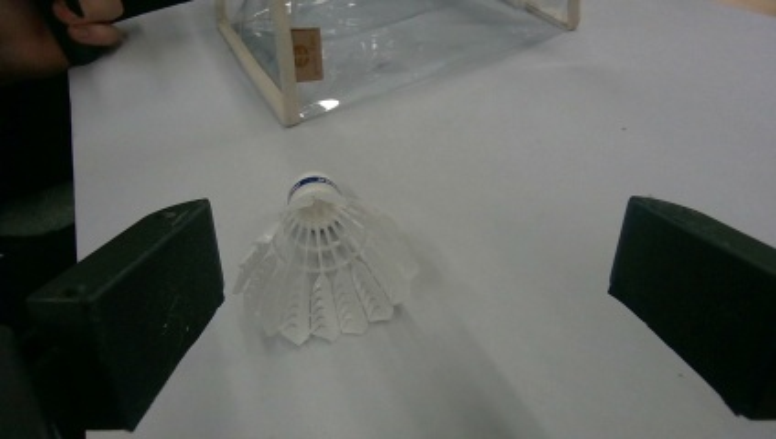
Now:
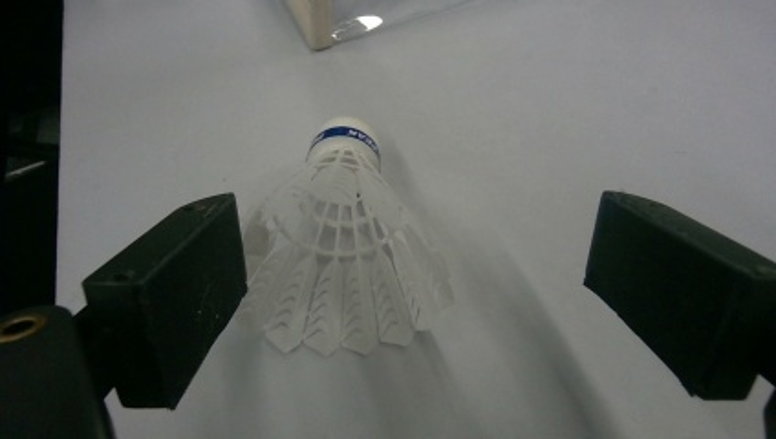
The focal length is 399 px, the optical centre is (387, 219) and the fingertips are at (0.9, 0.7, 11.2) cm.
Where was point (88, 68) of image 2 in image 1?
[95, 149]
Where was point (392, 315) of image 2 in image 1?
[374, 302]
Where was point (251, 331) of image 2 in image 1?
[266, 335]
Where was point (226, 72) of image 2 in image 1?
[214, 146]
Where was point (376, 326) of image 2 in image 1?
[364, 313]
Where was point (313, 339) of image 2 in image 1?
[319, 331]
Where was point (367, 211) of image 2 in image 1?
[339, 235]
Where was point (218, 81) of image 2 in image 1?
[208, 153]
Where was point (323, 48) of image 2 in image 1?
[292, 125]
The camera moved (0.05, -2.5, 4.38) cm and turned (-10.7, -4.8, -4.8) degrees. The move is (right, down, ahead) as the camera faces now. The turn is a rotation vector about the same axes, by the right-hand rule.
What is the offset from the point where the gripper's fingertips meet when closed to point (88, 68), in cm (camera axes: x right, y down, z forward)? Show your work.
Match in image 1: (95, 149)
Lens distortion: small
With the camera's turn undone = (95, 149) rotated by (10.7, 4.8, 4.8) degrees = (139, 52)
Parallax in x = 139 - 88 = 51 px
Pixels from centre = 139 - 387 = -248 px
Depth = (focal length * move right - pixels from centre * move ahead) / parallax = (399 * 0.05 - (-248) * 4.38) / 51 = (19.95 - (-1086.24)) / 51 = 1106.19 / 51 = 21.7 cm
Right of the camera ≈ -16.4 cm
Down from the camera ≈ -8.3 cm
Offset = (right, down, depth) - fingertips = (-16.4, -8.3, 21.7) - (0.9, 0.7, 11.2) = (-17.3, -9.0, 10.5) cm
Would closing now pinch that exact spot? no
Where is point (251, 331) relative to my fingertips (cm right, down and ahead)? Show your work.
Match in image 1: (266, 335)
Lens distortion: small
With the camera's turn undone = (266, 335) rotated by (10.7, 4.8, 4.8) degrees = (299, 247)
Parallax in y = 247 - 331 = -84 px
Pixels from centre = 247 - 219 = 28 px
Depth = (focal length * move down - pixels from centre * move ahead) / parallax = (399 * (-2.5) - 28 * 4.38) / (-84) = (-997.5 - 122.64) / (-84) = -1120.14 / (-84) = 13.3 cm
Right of the camera = (x - centre x) * depth / focal length = (251 - 387) * 13.3 / 399 = -4.5 cm
Down from the camera = (y - centre y) * depth / focal length = (331 - 219) * 13.3 / 399 = 3.7 cm
Offset = (right, down, depth) - fingertips = (-4.5, 3.7, 13.3) - (0.9, 0.7, 11.2) = (-5.4, 3.0, 2.1) cm
Would closing now pinch that exact spot? no
